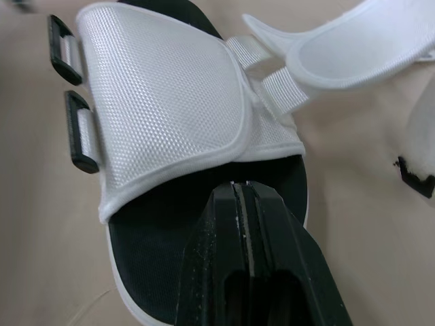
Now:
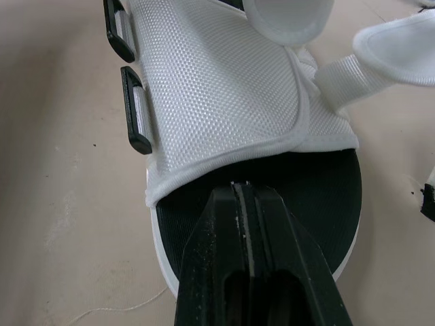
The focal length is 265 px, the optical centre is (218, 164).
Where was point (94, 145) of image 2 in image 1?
hidden
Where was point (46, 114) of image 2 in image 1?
[37, 135]
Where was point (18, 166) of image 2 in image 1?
[14, 185]
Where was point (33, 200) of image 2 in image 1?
[29, 214]
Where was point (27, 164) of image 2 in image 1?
[22, 182]
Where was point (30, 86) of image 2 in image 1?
[21, 111]
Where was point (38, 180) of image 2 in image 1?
[33, 196]
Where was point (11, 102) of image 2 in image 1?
[3, 127]
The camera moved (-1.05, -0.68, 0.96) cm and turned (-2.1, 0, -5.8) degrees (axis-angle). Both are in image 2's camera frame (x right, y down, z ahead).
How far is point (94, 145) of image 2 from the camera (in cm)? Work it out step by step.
Match in image 1: hidden, so can't triangulate
Depth by eye: about 15.9 cm
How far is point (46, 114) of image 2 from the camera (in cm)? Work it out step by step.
Match in image 1: (37, 135)
Lens distortion: small
Corrected for the turn = (37, 135) rotated by (2.1, 0, 5.8) degrees = (40, 107)
Disparity in y = 107 - 114 = -7 px, too small to triangulate
Depth by eye: about 17.1 cm
